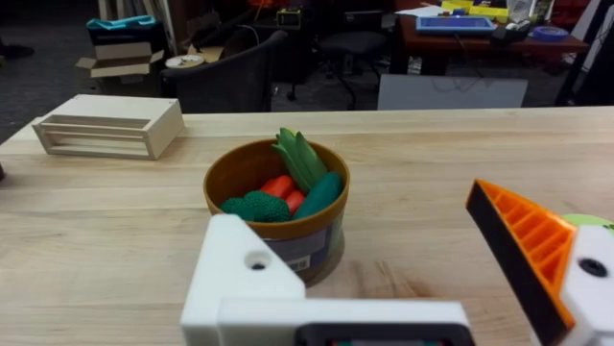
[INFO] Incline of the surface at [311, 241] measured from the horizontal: 86 degrees
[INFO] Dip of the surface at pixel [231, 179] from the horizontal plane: 84 degrees
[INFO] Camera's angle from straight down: 54 degrees
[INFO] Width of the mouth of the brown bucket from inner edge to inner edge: 13 centimeters
